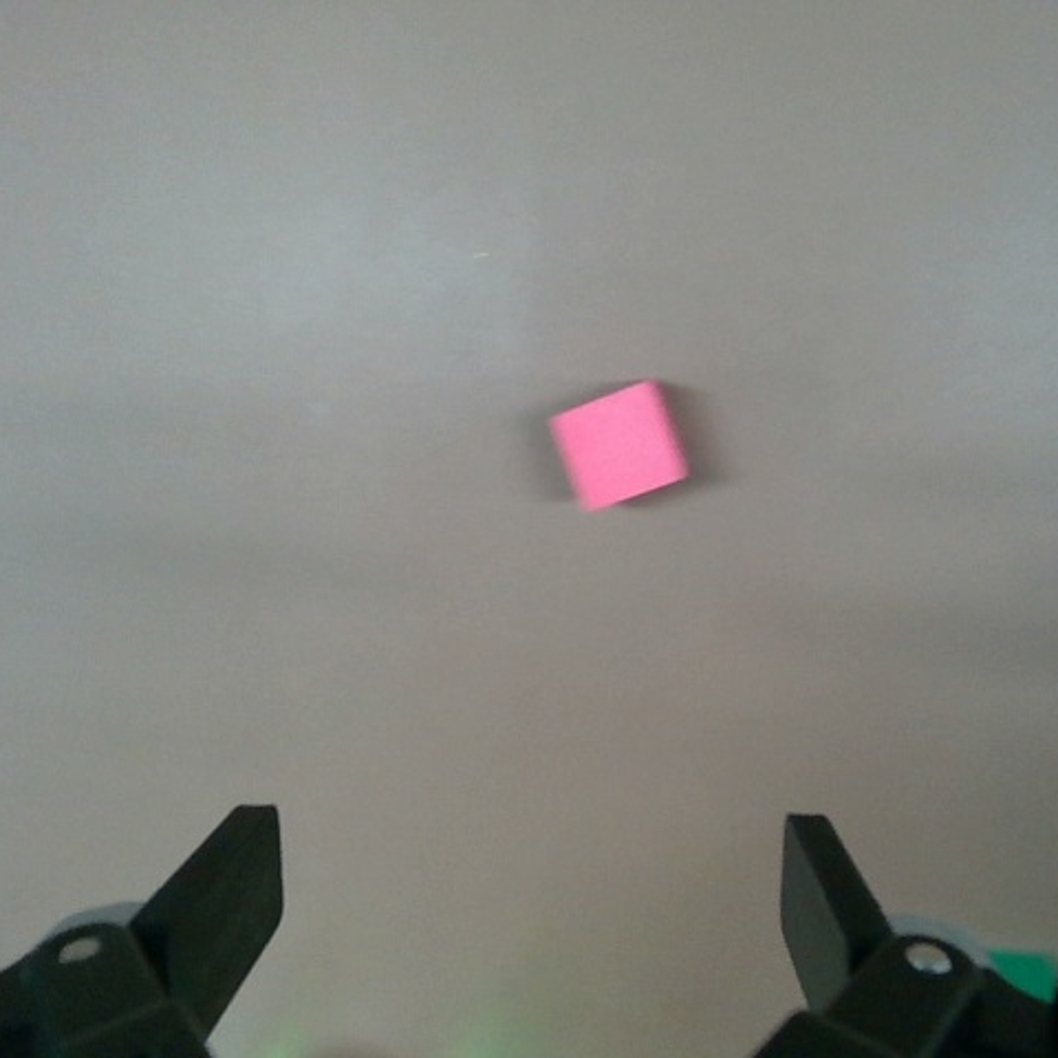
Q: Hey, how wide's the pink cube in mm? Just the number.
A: 65
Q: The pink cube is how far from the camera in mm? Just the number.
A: 491
